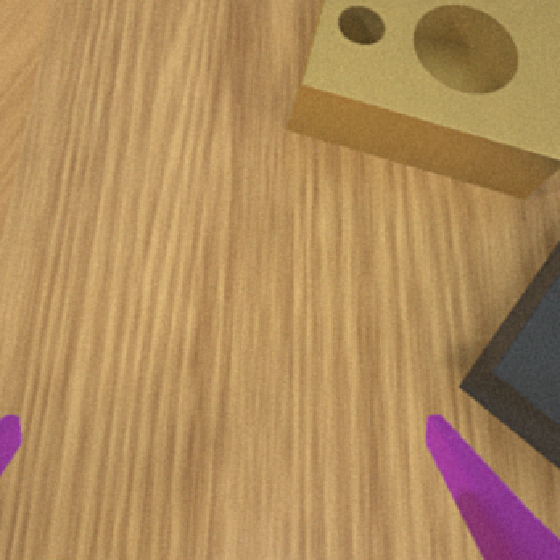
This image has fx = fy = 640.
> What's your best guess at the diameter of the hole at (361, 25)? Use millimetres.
19 mm.
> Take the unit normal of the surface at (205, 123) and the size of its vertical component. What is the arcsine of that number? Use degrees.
90°.
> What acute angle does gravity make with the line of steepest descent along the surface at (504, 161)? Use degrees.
0°.
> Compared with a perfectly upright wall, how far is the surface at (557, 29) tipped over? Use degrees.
90°.
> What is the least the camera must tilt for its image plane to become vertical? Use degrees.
67°.
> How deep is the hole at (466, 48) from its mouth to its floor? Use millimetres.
20 mm.
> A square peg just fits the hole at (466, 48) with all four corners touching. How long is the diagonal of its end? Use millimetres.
43 mm.
